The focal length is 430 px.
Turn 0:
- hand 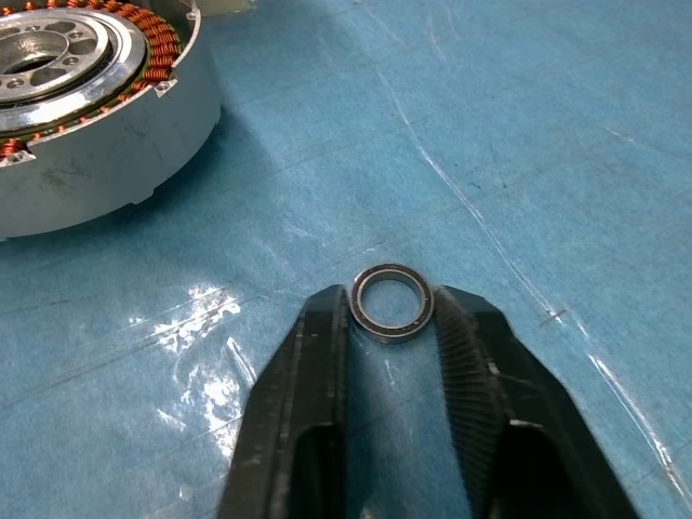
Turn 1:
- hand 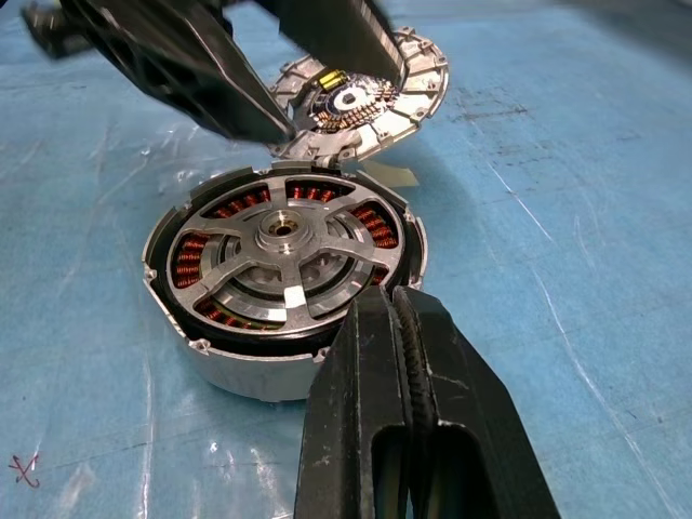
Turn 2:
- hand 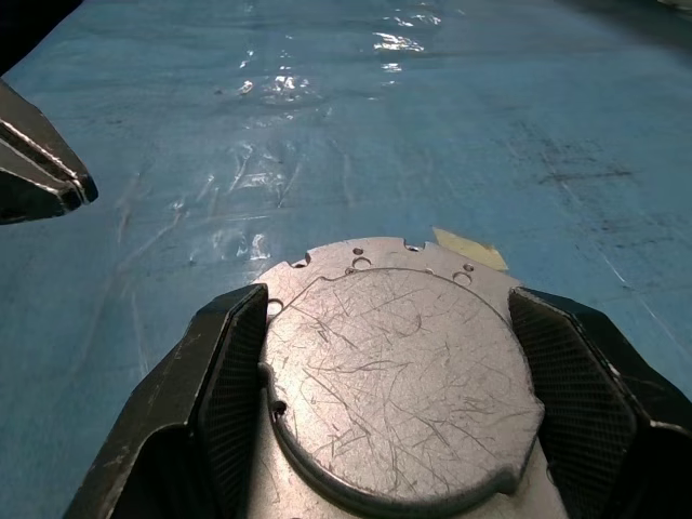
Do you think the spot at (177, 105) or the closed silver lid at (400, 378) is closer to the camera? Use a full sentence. Between the spot at (177, 105) and the closed silver lid at (400, 378), the lens is nearest to the closed silver lid at (400, 378).
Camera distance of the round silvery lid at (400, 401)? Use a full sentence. From where the picture was taken, the round silvery lid at (400, 401) is about 8.1 cm away.
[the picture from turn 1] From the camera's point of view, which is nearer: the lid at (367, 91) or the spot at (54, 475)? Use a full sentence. For the lid at (367, 91) versus the spot at (54, 475), closer to the camera is the spot at (54, 475).
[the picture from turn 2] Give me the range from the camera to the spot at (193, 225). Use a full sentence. The camera is separated from the spot at (193, 225) by 19.3 cm.
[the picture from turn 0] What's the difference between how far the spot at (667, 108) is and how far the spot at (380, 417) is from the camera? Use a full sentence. The front-to-back separation from the spot at (380, 417) back to the spot at (667, 108) is 6.3 cm.
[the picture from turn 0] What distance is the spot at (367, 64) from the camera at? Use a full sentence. The z-distance from the camera to the spot at (367, 64) is 16.6 cm.
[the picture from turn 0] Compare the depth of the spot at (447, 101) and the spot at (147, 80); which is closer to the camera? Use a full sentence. Of the two, the spot at (447, 101) and the spot at (147, 80), the one nearest the camera is the spot at (147, 80).
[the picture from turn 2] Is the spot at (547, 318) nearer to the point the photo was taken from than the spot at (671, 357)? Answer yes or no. yes
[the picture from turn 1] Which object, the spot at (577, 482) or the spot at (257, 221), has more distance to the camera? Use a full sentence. Measured from the camera, the farther of the spot at (577, 482) and the spot at (257, 221) is the spot at (257, 221).
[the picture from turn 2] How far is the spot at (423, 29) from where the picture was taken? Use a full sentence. From the lens, the spot at (423, 29) is about 43.2 cm away.
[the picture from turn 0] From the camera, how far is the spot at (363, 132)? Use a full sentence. From where the picture was taken, the spot at (363, 132) is about 14.2 cm away.
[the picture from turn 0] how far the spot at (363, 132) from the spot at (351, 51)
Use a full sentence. The direct distance between the spot at (363, 132) and the spot at (351, 51) works out to 5.1 cm.
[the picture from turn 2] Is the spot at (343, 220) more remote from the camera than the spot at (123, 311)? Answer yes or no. yes
